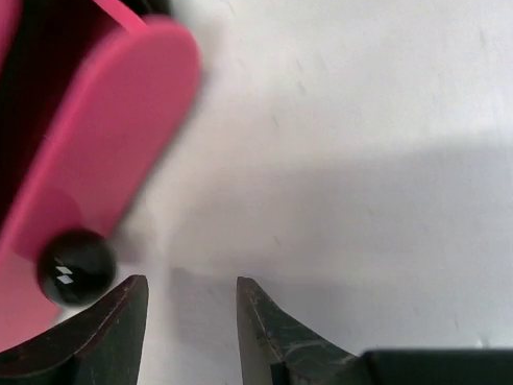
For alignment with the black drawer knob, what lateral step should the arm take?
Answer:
1.5 in to the left
